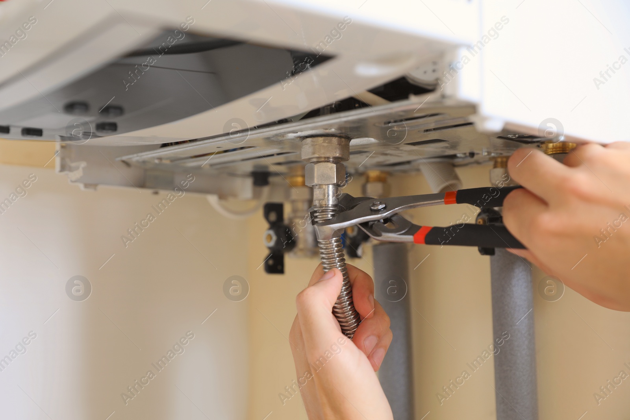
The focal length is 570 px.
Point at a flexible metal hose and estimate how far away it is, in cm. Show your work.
Position in the image: (338, 262)
Edge pixels: (322, 206), (351, 337)
Size in the image = √((351 - 322)² + (337 - 206)²) = 134 px
Physical size ≈ 9.0 cm
Distance = focal length · physical size / size in the image = 570 · 9.0 / 134 = 38.3 cm
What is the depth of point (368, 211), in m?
0.360
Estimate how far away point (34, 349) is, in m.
0.542
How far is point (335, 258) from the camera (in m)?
0.382
